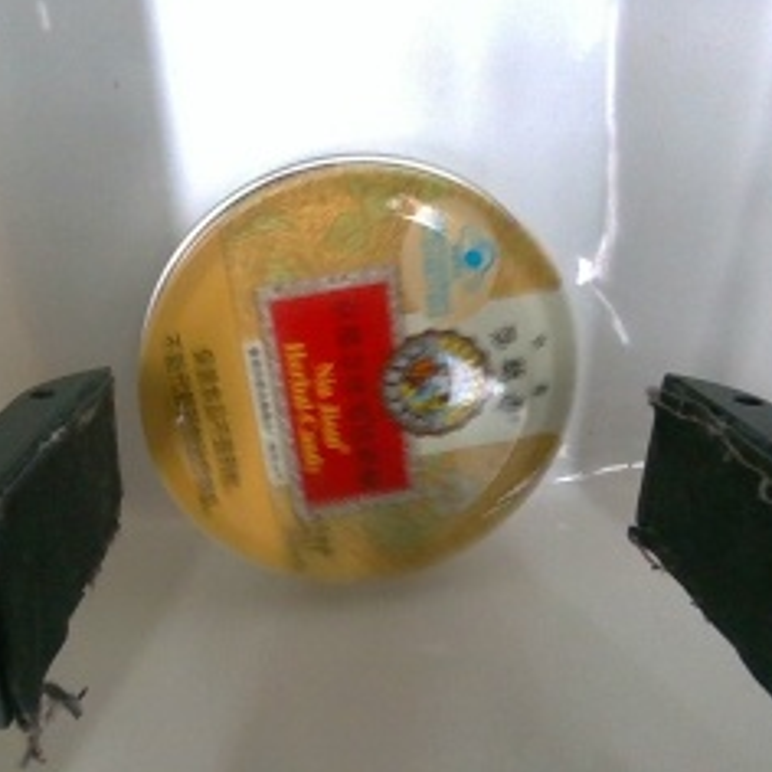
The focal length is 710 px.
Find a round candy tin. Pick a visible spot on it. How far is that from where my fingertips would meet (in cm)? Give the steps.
Where the fingertips would meet: at (365, 423), depth ≈ 11.2 cm
Round candy tin: at (354, 381), depth ≈ 11.4 cm
Forward = object depth - fingertip depth = 11.4 - 11.2 = 0.2 cm
Right of the fingertips ≈ -0.2 cm
Down from the fingertips ≈ -0.7 cm
Straight-line distance = sqrt(forward^2 + right^2 + down^2) = sqrt(0.2^2 + (-0.2)^2 + (-0.7)^2) = 0.8 cm
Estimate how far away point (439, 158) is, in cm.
12.7
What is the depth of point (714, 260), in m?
0.135
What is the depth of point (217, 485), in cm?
12.1
